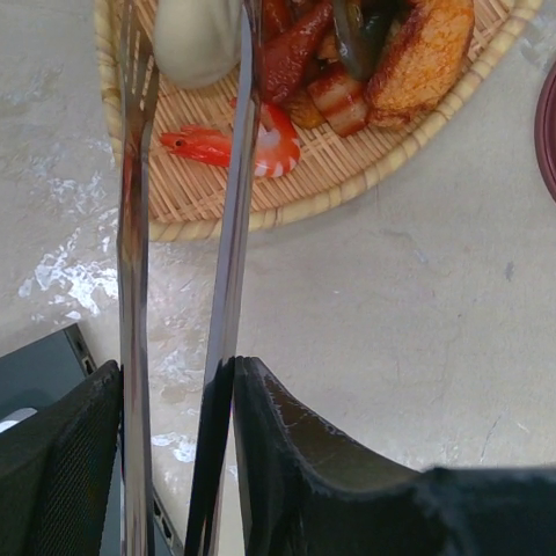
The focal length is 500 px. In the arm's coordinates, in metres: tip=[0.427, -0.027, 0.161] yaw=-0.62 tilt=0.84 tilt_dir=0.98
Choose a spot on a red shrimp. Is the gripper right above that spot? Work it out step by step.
Red shrimp: at (198, 144)
Where the gripper would land: (203, 322)
Error right in the picture ≈ -0.002 m
Error up in the picture ≈ 0.097 m
Picture right, in the arm's axes = (cos(yaw), sin(yaw)) = (cos(-0.62), sin(-0.62)) = (0.814, -0.581)
Picture up, in the arm's axes = (-sin(yaw), cos(yaw)) = (0.581, 0.814)
Move = error right × picture right + error up × picture up = -0.002 × (0.814, -0.581) + 0.097 × (0.581, 0.814) = (0.055, 0.080) m
Goal = tip + move = (0.427, -0.027) + (0.055, 0.080) = (0.482, 0.053) m
Distance to move = √(0.055² + 0.080²) = 0.097 m
Lined up (within 0.02 m)? 0.097 ≥ 0.02, so no
